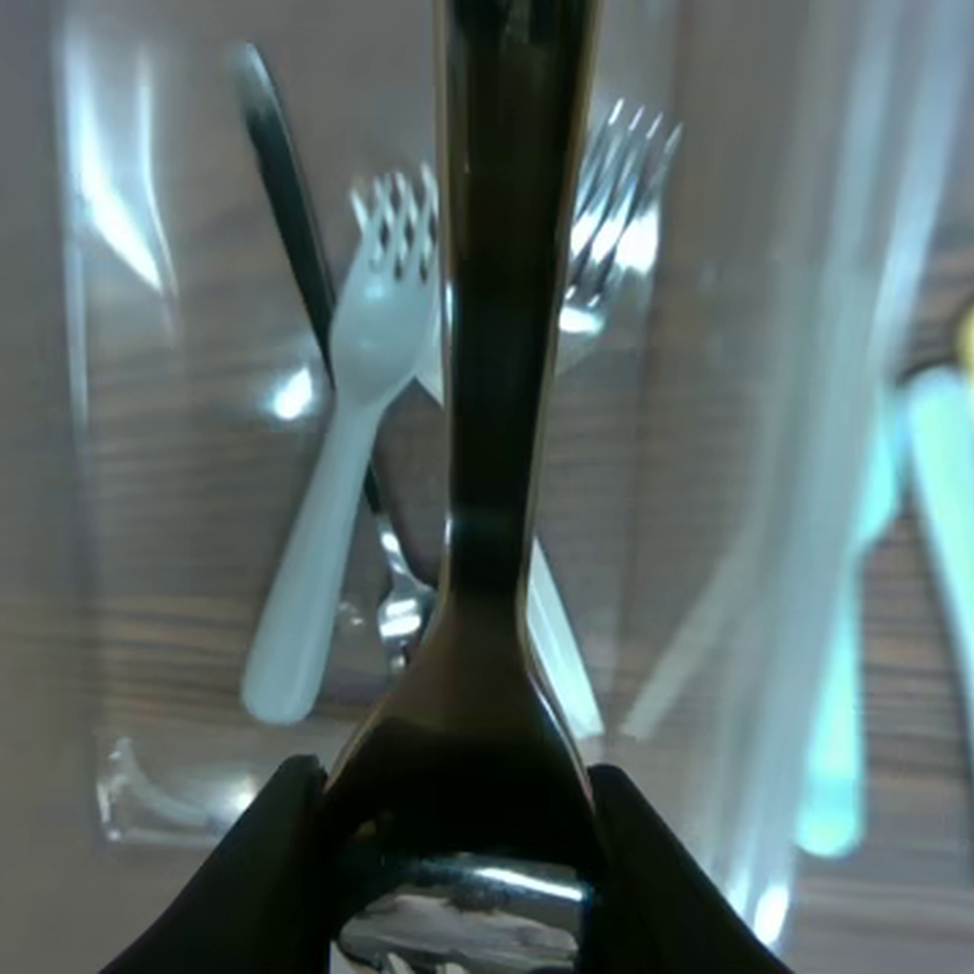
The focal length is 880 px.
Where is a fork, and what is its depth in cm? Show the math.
Position in the image: (388, 309)
Edge pixels: (288, 722), (414, 190)
Apparent span = √((414 − 288)² + (722 − 190)²) = 547 px
Real span ≈ 16.2 cm
Depth = focal length × real span ÷ apparent span = 880 × 16.2 ÷ 547 = 26.1 cm
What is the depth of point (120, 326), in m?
0.24
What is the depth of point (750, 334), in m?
0.24
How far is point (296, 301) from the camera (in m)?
0.24
